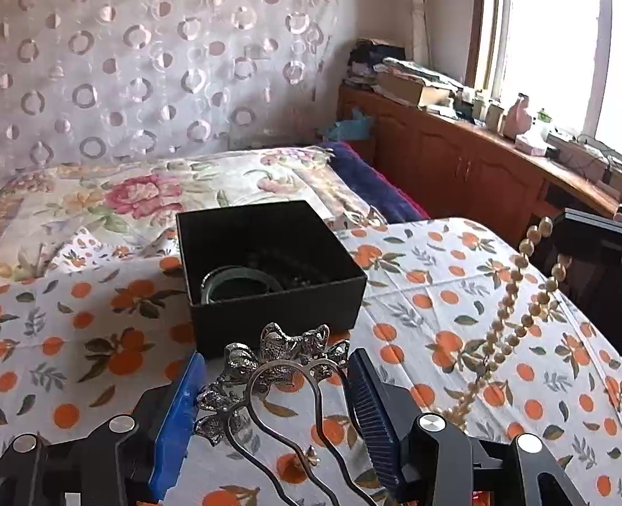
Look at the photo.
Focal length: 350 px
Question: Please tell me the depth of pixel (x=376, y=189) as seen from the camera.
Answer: 1.21 metres.

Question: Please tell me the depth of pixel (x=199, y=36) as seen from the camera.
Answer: 1.61 metres.

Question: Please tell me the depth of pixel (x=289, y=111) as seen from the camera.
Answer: 2.08 metres.

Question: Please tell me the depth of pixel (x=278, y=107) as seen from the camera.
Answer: 2.04 metres.

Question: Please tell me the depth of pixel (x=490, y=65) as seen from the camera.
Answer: 1.62 metres.

